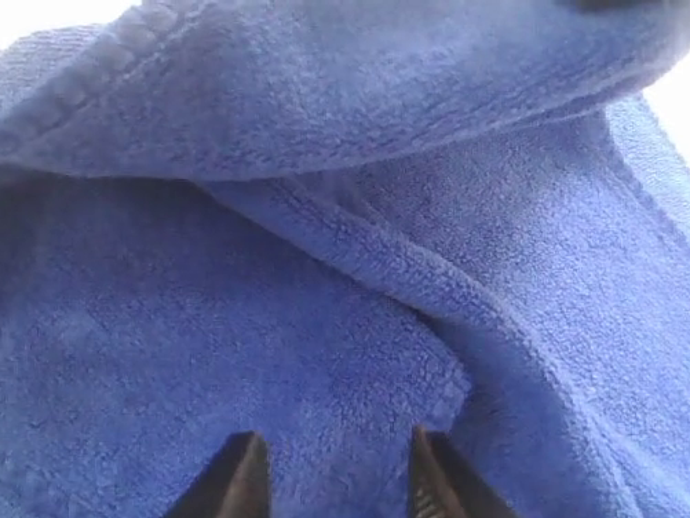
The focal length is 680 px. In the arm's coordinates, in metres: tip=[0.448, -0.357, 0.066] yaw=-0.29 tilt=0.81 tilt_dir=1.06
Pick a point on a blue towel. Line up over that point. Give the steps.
Blue towel: pixel (322, 226)
Where the gripper would land: (295, 508)
Error right in the picture ≈ 0.002 m
Error up in the picture ≈ 0.064 m
Picture right, in the arm's axes = (cos(yaw), sin(yaw)) = (cos(-0.29), sin(-0.29)) = (0.958, -0.286)
Picture up, in the arm's axes = (-sin(yaw), cos(yaw)) = (0.286, 0.958)
Move = error right × picture right + error up × picture up = 0.002 × (0.958, -0.286) + 0.064 × (0.286, 0.958) = (0.020, 0.061) m
Target = tip + move = (0.448, -0.357) + (0.020, 0.061) = (0.468, -0.296) m
Distance to move = √(0.020² + 0.061²) = 0.064 m
Lined up already (within 0.02 m)? 0.064 ≥ 0.02, so no
